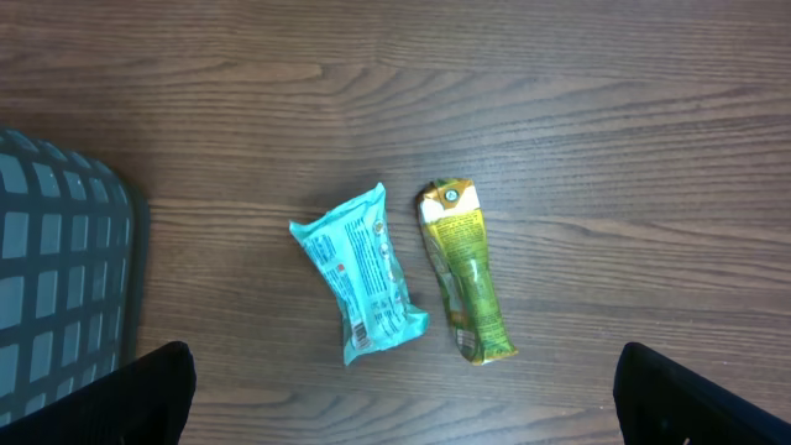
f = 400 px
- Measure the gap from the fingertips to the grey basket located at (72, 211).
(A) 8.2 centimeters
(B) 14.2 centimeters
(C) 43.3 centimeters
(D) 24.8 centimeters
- D
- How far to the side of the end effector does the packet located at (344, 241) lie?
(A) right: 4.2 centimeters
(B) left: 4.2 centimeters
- B
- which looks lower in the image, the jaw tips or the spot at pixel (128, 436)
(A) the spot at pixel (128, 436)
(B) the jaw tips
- A
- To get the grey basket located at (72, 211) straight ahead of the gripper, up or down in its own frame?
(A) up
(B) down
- B
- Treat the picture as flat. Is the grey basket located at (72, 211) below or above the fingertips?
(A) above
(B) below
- A
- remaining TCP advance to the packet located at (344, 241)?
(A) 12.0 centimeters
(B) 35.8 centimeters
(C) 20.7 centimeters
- C
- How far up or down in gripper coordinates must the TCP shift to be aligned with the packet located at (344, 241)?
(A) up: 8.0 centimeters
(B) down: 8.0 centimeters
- B
